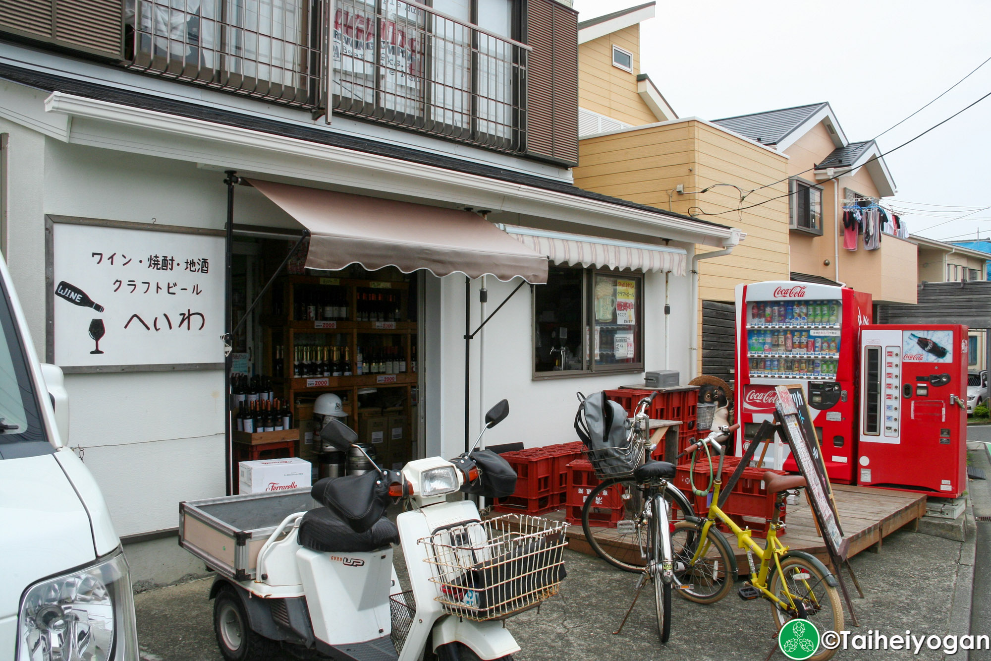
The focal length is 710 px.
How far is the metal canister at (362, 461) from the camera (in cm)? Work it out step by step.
Opposite edges: (360, 442), (360, 475)
Real size: about 32.2 cm
Size in pixels = 475 - 442 = 33 px
Distance = focal length * real size / size in pixels = 710 * 32.2 / 33 = 692.8 cm
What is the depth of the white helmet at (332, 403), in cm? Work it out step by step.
Opposite edges: (314, 413), (346, 413)
Real size: about 34.3 cm
Size in pixels = 346 - 314 = 32 px
Distance = focal length * real size / size in pixels = 710 * 34.3 / 32 = 761.0 cm
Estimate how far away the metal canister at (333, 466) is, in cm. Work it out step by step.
Opposite edges: (332, 451), (332, 477)
Real size: about 26.1 cm
Size in pixels = 477 - 451 = 26 px
Distance = focal length * real size / size in pixels = 710 * 26.1 / 26 = 712.7 cm
